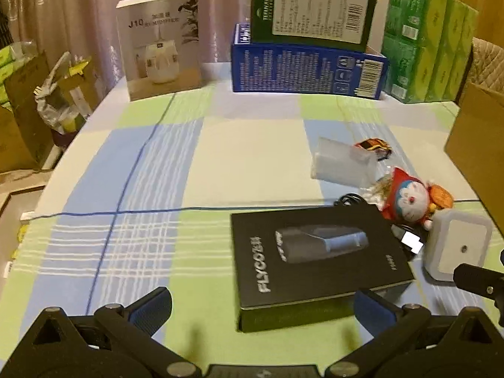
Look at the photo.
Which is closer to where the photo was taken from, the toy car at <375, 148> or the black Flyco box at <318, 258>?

Of the toy car at <375, 148> and the black Flyco box at <318, 258>, the camera is closer to the black Flyco box.

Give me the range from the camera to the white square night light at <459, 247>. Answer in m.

The white square night light at <459, 247> appears at a camera distance of 0.203 meters.

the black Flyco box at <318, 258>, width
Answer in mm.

Edge to edge, the black Flyco box at <318, 258> spans 87 millimeters.

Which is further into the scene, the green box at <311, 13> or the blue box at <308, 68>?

Seen from the camera, of the green box at <311, 13> and the blue box at <308, 68> the further one is the blue box.

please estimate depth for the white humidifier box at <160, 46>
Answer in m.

The white humidifier box at <160, 46> appears at a camera distance of 0.368 meters.

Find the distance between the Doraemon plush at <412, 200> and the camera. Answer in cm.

The depth of the Doraemon plush at <412, 200> is 22.6 centimeters.

